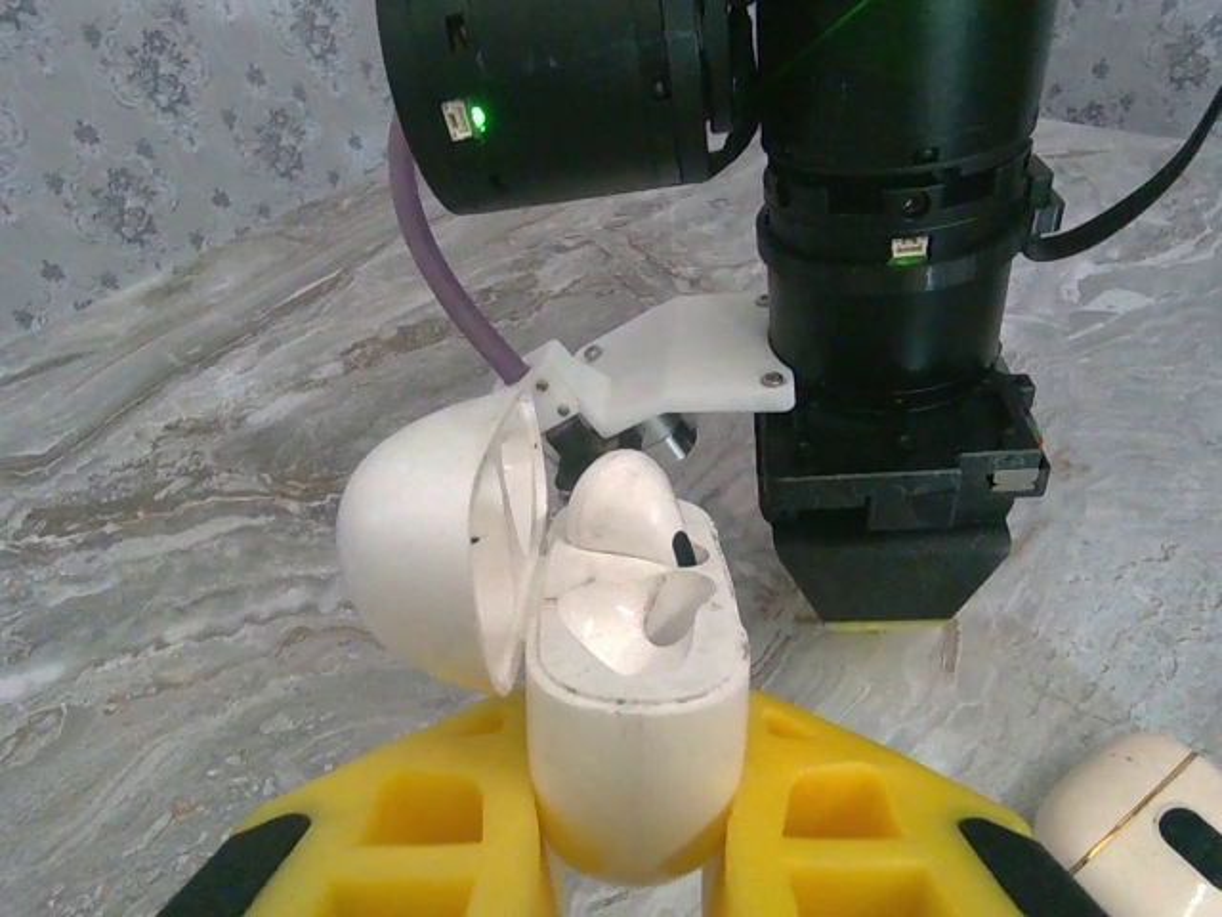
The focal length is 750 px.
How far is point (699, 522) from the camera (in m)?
0.090
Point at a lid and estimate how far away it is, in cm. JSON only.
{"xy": [443, 511], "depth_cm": 6.4}
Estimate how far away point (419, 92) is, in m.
0.142
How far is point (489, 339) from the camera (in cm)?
18.4
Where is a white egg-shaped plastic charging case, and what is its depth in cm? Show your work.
Position in the image: (613, 602)
Edges: (412, 422), (731, 803)
Apparent size = sqrt((731 - 412)**2 + (803 - 422)**2) = 497 px
True size ~ 4.7 cm
Distance = focal length * true size / apparent size = 750 * 4.7 / 497 = 7.1 cm
